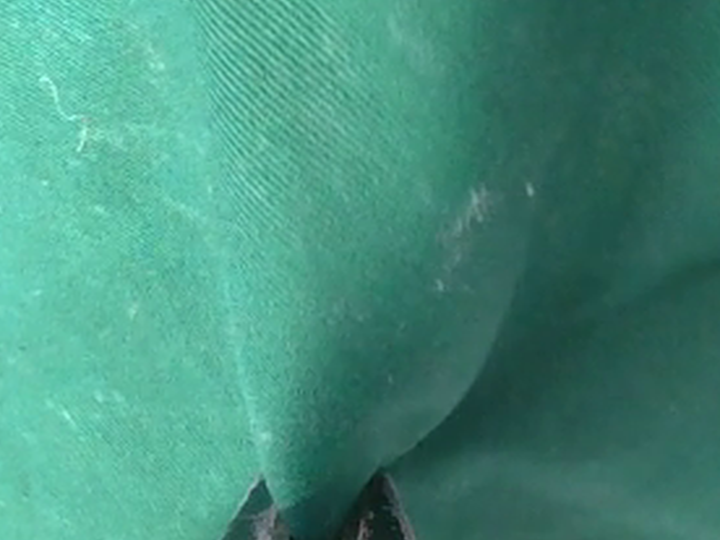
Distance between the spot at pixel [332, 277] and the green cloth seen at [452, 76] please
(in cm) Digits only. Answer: 2.7
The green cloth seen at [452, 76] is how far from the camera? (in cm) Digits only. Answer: 11.3
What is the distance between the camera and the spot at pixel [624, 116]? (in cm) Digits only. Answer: 13.2
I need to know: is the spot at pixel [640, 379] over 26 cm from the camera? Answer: no
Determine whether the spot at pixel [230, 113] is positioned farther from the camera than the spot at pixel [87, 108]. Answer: no
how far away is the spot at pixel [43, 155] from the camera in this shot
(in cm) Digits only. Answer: 15.3
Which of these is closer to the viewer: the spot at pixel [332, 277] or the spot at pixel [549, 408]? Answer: spot at pixel [332, 277]
